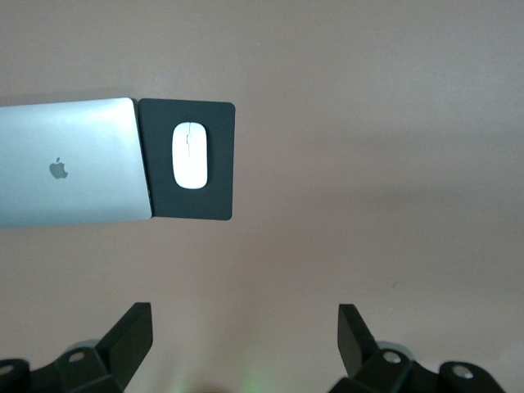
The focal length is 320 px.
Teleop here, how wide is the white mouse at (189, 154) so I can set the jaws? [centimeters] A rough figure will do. about 6 cm
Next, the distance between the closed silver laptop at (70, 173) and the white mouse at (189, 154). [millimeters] about 217 mm
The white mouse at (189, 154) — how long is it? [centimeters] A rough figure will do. about 11 cm
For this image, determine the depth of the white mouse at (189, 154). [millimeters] about 542 mm
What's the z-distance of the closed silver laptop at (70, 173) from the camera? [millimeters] about 555 mm
